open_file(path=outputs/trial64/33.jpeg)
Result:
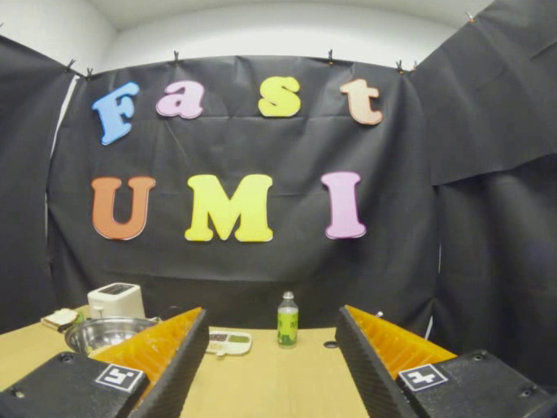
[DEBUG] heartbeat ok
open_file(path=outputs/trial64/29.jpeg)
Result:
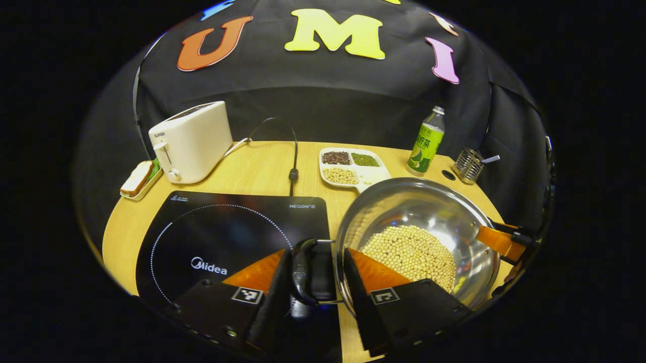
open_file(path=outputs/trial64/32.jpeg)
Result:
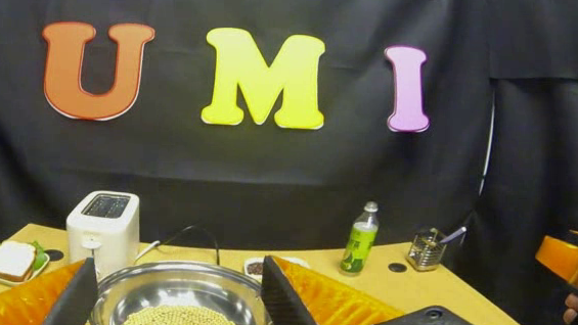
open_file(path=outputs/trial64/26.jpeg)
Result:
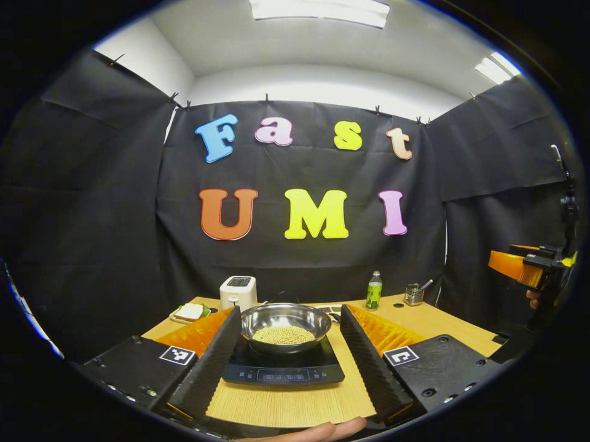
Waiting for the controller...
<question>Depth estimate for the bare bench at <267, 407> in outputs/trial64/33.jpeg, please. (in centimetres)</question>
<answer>39.1 centimeters</answer>
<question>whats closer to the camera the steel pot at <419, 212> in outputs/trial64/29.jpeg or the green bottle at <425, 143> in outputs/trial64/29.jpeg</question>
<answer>the steel pot</answer>
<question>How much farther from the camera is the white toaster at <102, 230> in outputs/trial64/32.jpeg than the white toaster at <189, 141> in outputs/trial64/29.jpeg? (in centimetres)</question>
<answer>27.6 centimeters</answer>
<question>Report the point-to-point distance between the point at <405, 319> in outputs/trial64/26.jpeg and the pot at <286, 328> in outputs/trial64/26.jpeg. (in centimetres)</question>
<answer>44.3 centimeters</answer>
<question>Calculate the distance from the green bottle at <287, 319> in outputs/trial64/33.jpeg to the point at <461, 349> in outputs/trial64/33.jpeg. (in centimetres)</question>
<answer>75.5 centimeters</answer>
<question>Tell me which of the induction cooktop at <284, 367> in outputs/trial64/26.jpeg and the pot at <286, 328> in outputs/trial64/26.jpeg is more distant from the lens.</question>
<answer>the pot</answer>
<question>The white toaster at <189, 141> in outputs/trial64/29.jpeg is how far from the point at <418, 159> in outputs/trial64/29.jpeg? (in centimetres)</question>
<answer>48.4 centimeters</answer>
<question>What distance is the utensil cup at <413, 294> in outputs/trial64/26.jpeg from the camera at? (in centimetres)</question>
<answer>69.0 centimeters</answer>
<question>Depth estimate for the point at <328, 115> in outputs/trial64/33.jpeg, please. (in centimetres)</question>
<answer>115.4 centimeters</answer>
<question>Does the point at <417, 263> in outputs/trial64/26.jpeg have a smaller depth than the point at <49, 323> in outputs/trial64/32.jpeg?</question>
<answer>no</answer>
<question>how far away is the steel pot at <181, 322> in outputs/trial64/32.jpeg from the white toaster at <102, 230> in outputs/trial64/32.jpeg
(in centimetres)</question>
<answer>23.0 centimeters</answer>
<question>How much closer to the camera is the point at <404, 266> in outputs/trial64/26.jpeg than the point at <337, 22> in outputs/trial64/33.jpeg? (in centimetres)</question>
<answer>53.0 centimeters</answer>
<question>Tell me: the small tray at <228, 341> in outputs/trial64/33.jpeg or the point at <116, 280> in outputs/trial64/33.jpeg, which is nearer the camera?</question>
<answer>the small tray at <228, 341> in outputs/trial64/33.jpeg</answer>
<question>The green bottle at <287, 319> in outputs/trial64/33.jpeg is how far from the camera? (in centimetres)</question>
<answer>70.5 centimeters</answer>
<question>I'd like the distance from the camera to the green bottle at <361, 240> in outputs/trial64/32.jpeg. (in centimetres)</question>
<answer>68.8 centimeters</answer>
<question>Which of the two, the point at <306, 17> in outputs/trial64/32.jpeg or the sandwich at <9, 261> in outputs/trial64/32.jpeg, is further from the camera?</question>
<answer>the point at <306, 17> in outputs/trial64/32.jpeg</answer>
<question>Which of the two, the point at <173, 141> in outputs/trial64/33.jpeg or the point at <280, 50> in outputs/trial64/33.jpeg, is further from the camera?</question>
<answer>the point at <280, 50> in outputs/trial64/33.jpeg</answer>
